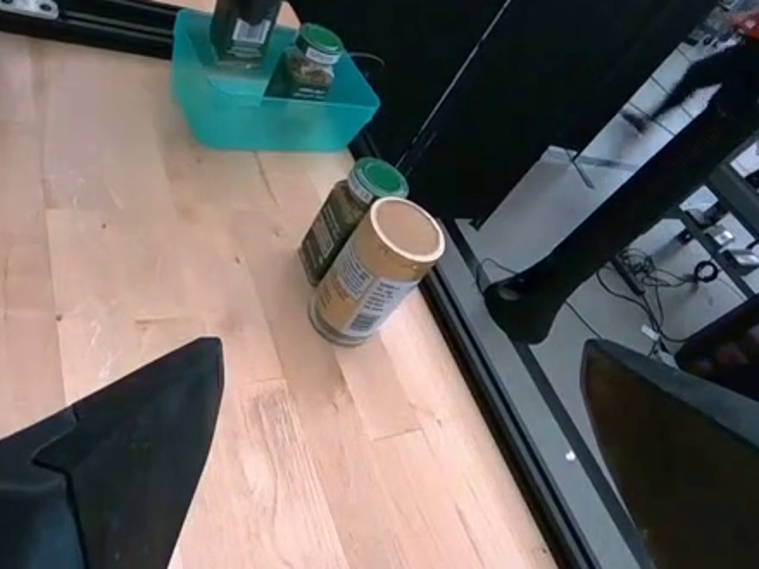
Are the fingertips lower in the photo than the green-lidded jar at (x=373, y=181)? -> Yes.
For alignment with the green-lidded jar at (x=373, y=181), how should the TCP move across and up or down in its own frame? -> 0.7 cm to the right; 3.3 cm down.
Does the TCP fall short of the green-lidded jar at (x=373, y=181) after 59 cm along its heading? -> No.
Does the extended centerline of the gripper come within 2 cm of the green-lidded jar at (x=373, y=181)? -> No.
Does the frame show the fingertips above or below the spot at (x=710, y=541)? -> Above.
